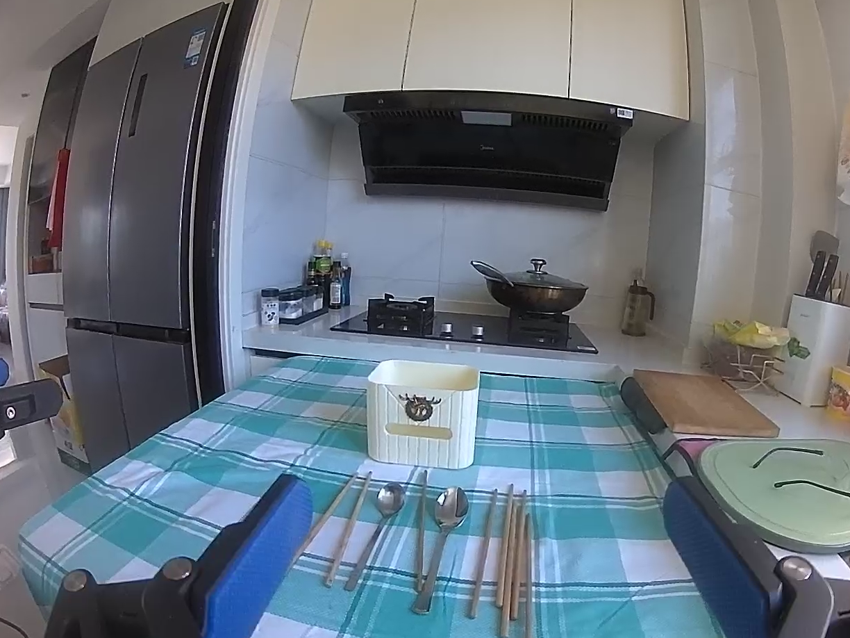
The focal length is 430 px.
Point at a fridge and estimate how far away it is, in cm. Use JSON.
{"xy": [147, 313], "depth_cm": 102.1}
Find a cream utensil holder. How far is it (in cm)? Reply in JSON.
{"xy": [421, 407], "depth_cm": 58.0}
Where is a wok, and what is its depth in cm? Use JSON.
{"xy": [526, 291], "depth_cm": 118.1}
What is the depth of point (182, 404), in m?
1.070
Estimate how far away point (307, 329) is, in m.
1.154
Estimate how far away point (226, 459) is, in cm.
53.5
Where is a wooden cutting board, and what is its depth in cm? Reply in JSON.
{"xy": [695, 404], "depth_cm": 70.9}
